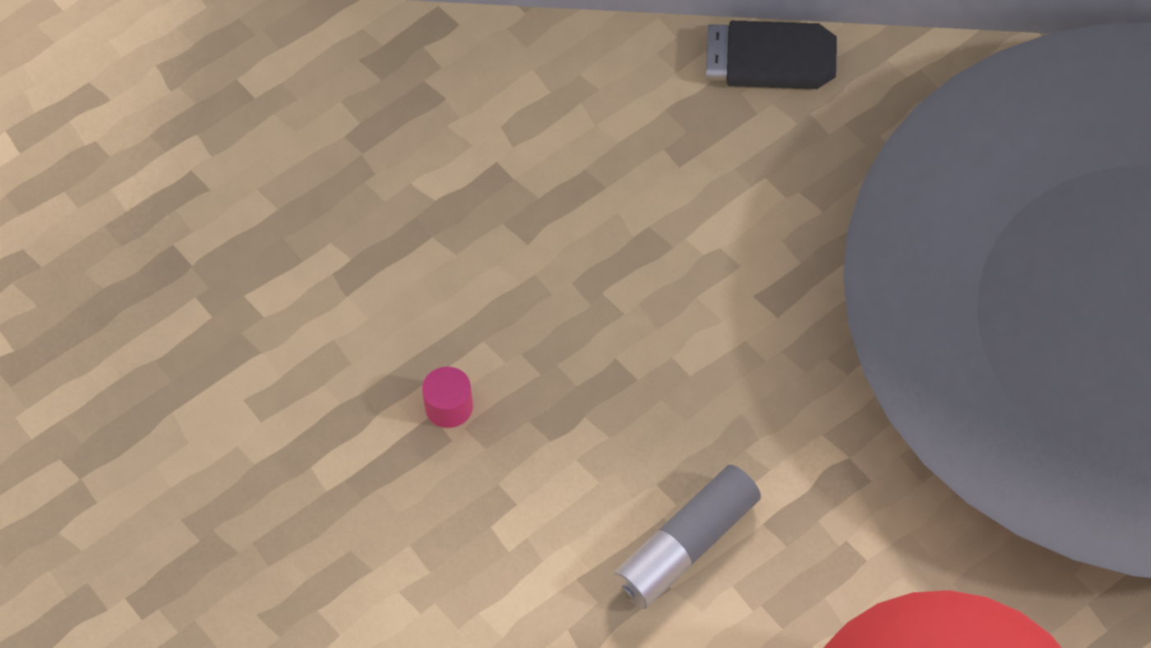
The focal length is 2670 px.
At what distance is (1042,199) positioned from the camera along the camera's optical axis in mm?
856

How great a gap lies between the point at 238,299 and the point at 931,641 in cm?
26.4

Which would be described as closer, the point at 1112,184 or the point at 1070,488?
the point at 1070,488

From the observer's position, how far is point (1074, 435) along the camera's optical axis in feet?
2.66

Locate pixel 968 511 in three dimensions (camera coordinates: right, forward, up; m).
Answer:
(0.118, 0.804, -0.057)

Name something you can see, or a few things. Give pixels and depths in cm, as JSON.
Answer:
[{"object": "cap", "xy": [447, 397], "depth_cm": 81.4}]

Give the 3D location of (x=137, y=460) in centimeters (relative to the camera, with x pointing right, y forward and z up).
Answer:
(-13.4, 82.0, -4.2)

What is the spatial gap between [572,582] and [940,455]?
115mm

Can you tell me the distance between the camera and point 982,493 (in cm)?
78.3

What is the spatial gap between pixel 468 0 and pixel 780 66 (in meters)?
0.11

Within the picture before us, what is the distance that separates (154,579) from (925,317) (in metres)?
0.25

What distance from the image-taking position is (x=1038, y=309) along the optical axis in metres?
0.83

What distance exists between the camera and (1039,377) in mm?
823

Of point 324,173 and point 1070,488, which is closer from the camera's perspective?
point 1070,488

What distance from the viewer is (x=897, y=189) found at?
2.757ft

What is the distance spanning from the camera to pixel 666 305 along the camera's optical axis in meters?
0.84

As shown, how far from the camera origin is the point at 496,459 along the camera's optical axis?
32.17 inches

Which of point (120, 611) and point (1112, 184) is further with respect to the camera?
point (1112, 184)
